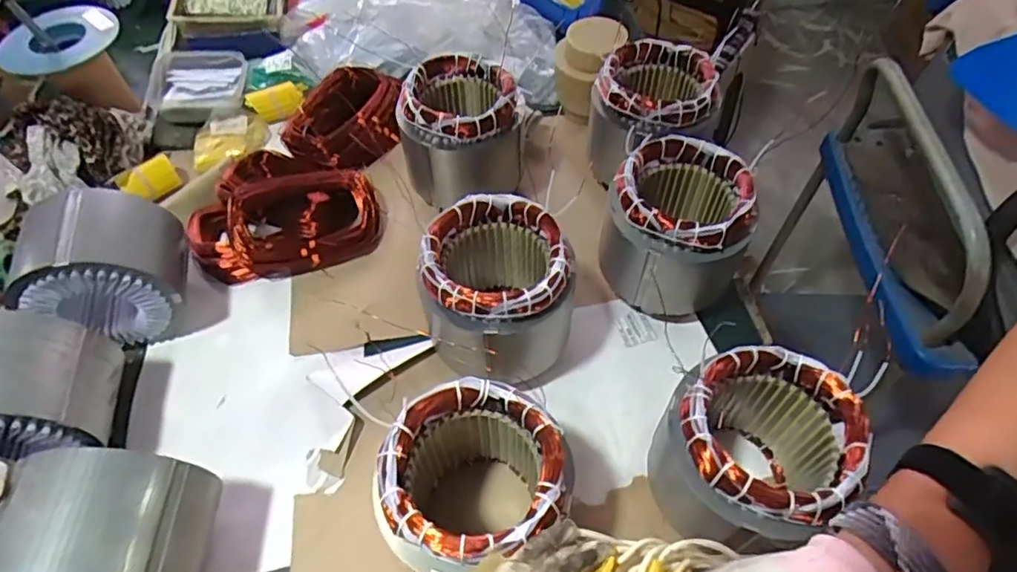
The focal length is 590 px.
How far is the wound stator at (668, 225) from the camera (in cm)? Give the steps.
Opposite edges: (678, 134), (678, 318)
Real span ≈ 20.5 cm
Span in the image = 318 − 134 = 184 px
Depth = focal length × real span ÷ span in the image = 590 × 20.5 ÷ 184 = 65.7 cm
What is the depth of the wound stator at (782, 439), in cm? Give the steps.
Opposite edges: (649, 449), (872, 449)
Real span ≈ 19.5 cm
Span in the image = 872 − 649 = 223 px
Depth = focal length × real span ÷ span in the image = 590 × 19.5 ÷ 223 = 51.6 cm
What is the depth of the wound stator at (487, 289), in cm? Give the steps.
Opposite edges: (510, 193), (510, 384)
Real span ≈ 20.1 cm
Span in the image = 384 − 193 = 191 px
Depth = focal length × real span ÷ span in the image = 590 × 20.1 ÷ 191 = 62.1 cm
